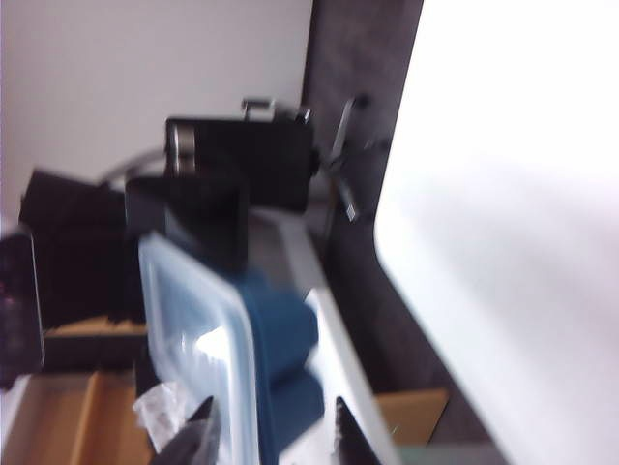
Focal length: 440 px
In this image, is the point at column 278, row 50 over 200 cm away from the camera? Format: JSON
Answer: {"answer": true}
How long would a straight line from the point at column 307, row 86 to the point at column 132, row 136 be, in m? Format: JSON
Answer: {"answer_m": 1.321}
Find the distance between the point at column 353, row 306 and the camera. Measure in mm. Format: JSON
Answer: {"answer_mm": 2471}
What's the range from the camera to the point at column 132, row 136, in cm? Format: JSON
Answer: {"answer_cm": 302.5}
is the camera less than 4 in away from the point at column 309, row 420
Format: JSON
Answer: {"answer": false}
